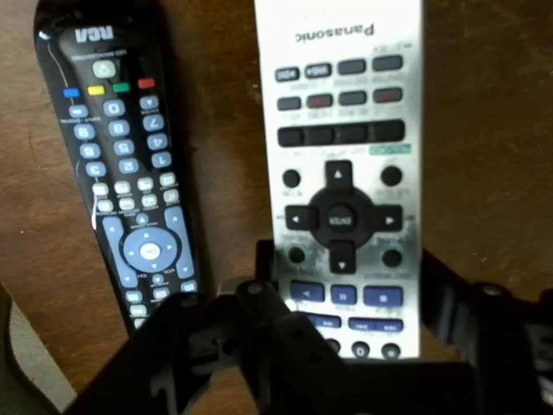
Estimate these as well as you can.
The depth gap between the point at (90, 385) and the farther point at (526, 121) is 16 cm.
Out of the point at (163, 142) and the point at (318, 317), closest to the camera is the point at (318, 317).
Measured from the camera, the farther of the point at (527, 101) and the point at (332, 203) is the point at (527, 101).
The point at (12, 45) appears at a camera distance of 18 cm.
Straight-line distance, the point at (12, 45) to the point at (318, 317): 17 cm.
